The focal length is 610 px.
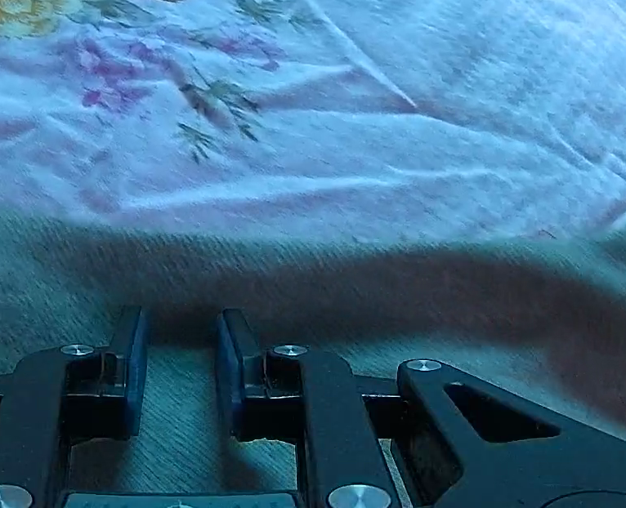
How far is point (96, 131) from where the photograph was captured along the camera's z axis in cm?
19.0

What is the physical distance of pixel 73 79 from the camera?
199 millimetres

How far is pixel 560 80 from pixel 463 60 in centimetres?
5.5

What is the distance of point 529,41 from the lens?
27.8 cm

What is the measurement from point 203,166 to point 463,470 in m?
0.145

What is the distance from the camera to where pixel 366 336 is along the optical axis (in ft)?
0.541

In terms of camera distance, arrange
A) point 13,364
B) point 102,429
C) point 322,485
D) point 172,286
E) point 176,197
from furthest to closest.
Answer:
point 176,197
point 172,286
point 13,364
point 102,429
point 322,485

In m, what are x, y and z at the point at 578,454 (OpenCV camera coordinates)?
(0.037, 0.027, 0.074)

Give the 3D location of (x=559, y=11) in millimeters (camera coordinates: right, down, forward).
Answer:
(143, -127, 301)

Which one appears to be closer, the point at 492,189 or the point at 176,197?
the point at 176,197

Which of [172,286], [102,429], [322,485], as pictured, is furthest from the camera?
[172,286]

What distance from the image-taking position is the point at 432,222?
0.207 meters

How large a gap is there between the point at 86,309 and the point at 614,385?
0.163m

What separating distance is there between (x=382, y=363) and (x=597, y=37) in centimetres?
24.3

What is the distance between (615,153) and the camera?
254 millimetres

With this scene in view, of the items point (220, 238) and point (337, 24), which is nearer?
point (220, 238)

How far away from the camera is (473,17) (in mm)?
274

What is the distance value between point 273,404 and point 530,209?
155mm

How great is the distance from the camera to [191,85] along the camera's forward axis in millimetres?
211

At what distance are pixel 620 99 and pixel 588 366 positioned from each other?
0.161 meters

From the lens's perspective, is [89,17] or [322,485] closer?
[322,485]

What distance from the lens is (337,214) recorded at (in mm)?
198

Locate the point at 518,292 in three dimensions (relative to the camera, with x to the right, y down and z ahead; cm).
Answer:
(6.2, 1.3, 17.6)
